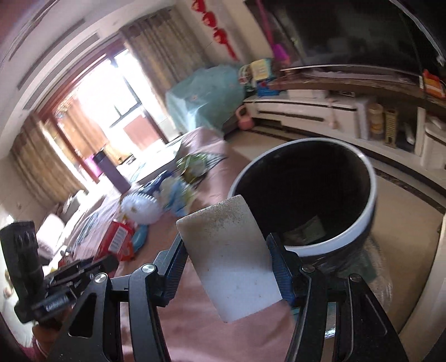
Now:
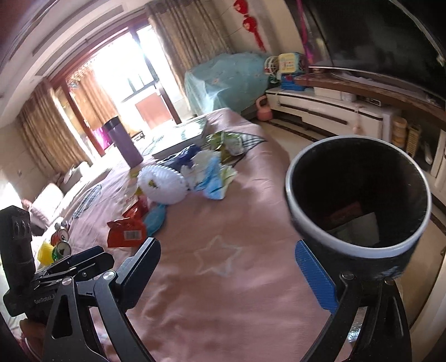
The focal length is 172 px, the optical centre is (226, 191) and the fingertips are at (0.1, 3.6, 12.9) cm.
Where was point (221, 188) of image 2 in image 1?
[184, 207]
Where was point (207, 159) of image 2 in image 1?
[170, 185]
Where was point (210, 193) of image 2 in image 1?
[175, 212]
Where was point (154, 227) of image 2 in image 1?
[138, 244]
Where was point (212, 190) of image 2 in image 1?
[177, 210]
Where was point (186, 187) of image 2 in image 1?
[159, 209]
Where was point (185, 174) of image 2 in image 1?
[157, 198]
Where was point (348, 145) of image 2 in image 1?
[297, 150]
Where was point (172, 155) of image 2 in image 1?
[149, 182]
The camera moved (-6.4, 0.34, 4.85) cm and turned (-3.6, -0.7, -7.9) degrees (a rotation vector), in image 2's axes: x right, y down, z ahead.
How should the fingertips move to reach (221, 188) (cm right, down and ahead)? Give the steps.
Match in image 1: (184, 207)
Lens distortion: small
Without the rotation = (184, 207) rotated by (3.6, 0.7, 7.9) degrees = (185, 190)
Parallax in x = 185 − 221 = -36 px
Pixels from centre = 185 − 226 = -41 px
Depth = (focal length × move right − pixels from centre × move ahead) ÷ parallax = (172 × (-6.4) − (-41) × 4.85) ÷ (-36) = (-1100.8 − (-198.85)) ÷ (-36) = -901.95 ÷ (-36) = 25.1 cm
Right of the camera = (x − centre x) × depth ÷ focal length = (221 − 226) × 25.1 ÷ 172 = -0.7 cm
Down from the camera = (y − centre y) × depth ÷ focal length = (188 − 191) × 25.1 ÷ 172 = -0.4 cm
Offset = (right, down, depth) − fingertips = (-0.7, -0.4, 25.1) − (0.1, 3.6, 12.9) = (-0.8, -4.0, 12.2) cm
Would closing now pinch that exact spot? no
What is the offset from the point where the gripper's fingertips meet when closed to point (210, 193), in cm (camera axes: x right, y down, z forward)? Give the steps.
Match in image 1: (175, 212)
Lens distortion: small
Without the rotation = (175, 212) rotated by (3.6, 0.7, 7.9) degrees = (176, 194)
Parallax in x = 176 − 210 = -34 px
Pixels from centre = 176 − 226 = -50 px
Depth = (focal length × move right − pixels from centre × move ahead) ÷ parallax = (172 × (-6.4) − (-50) × 4.85) ÷ (-34) = (-1100.8 − (-242.5)) ÷ (-34) = -858.3 ÷ (-34) = 25.2 cm
Right of the camera = (x − centre x) × depth ÷ focal length = (210 − 226) × 25.2 ÷ 172 = -2.3 cm
Down from the camera = (y − centre y) × depth ÷ focal length = (193 − 191) × 25.2 ÷ 172 = 0.3 cm
Offset = (right, down, depth) − fingertips = (-2.3, 0.3, 25.2) − (0.1, 3.6, 12.9) = (-2.4, -3.3, 12.3) cm
Would closing now pinch that exact spot? no
